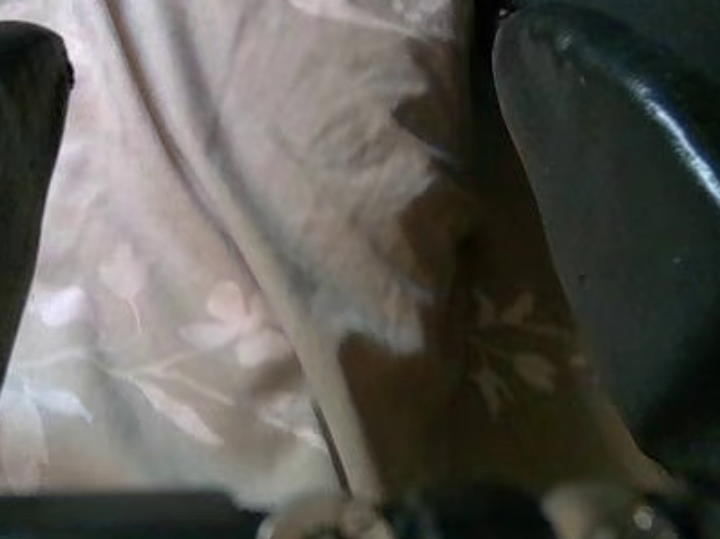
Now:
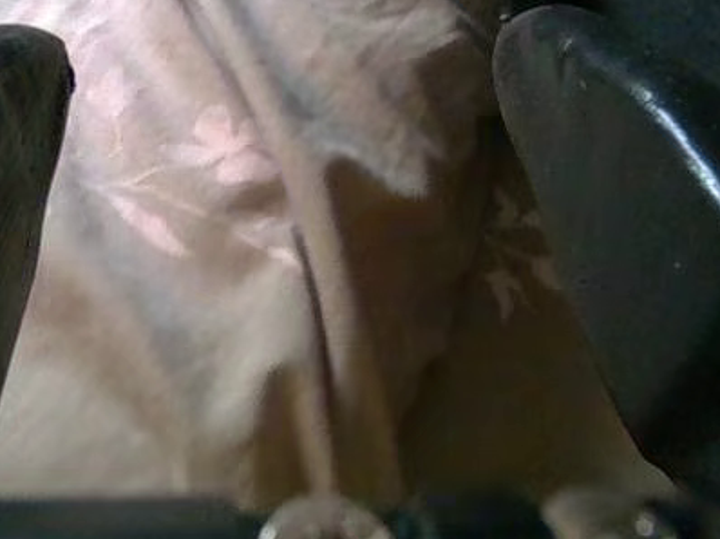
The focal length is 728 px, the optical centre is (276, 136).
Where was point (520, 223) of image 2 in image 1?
[500, 322]
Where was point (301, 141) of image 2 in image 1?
[309, 315]
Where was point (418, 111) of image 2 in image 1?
[407, 262]
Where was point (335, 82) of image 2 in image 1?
[331, 243]
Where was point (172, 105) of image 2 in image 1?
[184, 282]
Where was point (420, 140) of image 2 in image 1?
[413, 291]
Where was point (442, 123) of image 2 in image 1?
[428, 267]
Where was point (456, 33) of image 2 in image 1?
[431, 176]
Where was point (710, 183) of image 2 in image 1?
on the gripper
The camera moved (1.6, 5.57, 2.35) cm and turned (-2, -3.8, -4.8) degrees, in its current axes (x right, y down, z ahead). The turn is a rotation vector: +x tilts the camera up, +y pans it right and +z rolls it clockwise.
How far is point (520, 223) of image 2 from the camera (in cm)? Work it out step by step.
Same point in image 1: (500, 322)
Lens distortion: small
Corrected for the turn = (500, 322) rotated by (2, 3.8, 4.8) degrees = (536, 319)
Parallax in y = 319 - 223 = 96 px
Pixels from centre = 319 - 136 = 183 px
Depth = (focal length * move down - pixels from centre * move ahead) / parallax = (728 * 5.57 - 183 * 2.35) / 96 = (4054.96 - 430.05) / 96 = 3624.91 / 96 = 37.8 cm
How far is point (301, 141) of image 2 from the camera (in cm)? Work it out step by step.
Same point in image 1: (309, 315)
Lens distortion: small
Corrected for the turn = (309, 315) rotated by (2, 3.8, 4.8) degrees = (343, 293)
Parallax in y = 293 - 141 = 152 px
Pixels from centre = 293 - 136 = 157 px
Depth = (focal length * move down - pixels from centre * move ahead) / parallax = (728 * 5.57 - 157 * 2.35) / 152 = (4054.96 - 368.95) / 152 = 3686.01 / 152 = 24.3 cm
